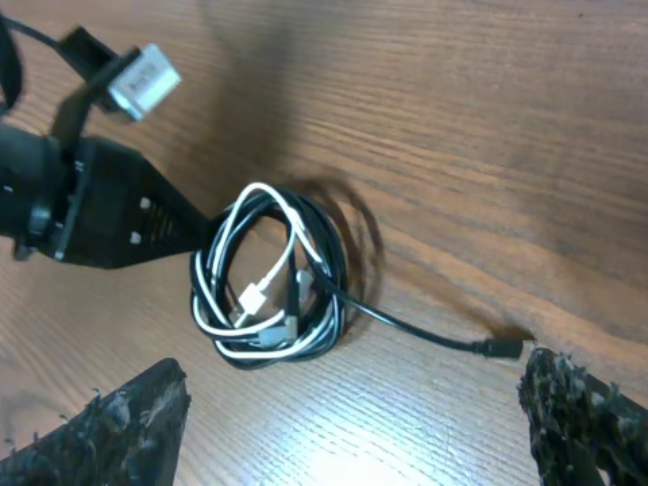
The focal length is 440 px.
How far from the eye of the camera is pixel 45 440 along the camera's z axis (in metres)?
0.063

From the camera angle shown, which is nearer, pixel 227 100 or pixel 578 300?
pixel 578 300

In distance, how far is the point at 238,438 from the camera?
0.281 meters

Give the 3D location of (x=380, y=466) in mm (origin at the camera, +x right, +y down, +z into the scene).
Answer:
(31, 122, 238)

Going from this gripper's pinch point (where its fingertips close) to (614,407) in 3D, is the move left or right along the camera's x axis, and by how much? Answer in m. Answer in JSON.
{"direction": "right", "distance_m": 0.042}

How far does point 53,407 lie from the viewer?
362 mm

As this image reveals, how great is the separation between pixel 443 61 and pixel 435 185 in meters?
0.084

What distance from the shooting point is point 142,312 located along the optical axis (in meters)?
0.343

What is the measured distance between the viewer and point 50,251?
22.9cm

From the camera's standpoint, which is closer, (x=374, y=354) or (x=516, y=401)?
(x=516, y=401)

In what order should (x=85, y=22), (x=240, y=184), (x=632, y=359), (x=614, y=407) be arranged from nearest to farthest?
(x=614, y=407)
(x=632, y=359)
(x=240, y=184)
(x=85, y=22)

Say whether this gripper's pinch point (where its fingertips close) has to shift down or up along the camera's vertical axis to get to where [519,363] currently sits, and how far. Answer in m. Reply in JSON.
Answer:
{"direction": "down", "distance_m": 0.027}

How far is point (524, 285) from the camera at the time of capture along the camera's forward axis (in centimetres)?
22.6

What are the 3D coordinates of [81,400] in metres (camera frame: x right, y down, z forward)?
(-0.190, 0.123, 0.350)

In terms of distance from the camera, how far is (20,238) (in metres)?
0.224

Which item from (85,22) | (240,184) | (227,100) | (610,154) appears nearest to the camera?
(610,154)

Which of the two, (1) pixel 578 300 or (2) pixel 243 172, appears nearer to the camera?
(1) pixel 578 300

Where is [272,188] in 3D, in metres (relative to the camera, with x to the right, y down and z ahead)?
(-0.032, -0.034, 0.271)

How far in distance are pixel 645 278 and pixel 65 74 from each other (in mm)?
541

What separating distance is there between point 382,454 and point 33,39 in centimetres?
58.2

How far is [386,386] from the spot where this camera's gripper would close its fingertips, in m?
0.161

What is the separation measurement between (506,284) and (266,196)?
160mm

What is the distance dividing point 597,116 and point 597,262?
0.080 m

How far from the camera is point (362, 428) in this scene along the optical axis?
24.7 cm

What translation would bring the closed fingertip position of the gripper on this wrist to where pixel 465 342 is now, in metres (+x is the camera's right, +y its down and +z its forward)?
(0.072, 0.019, 0.138)

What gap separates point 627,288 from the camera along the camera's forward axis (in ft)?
0.673

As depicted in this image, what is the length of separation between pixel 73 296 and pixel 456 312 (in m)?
0.322
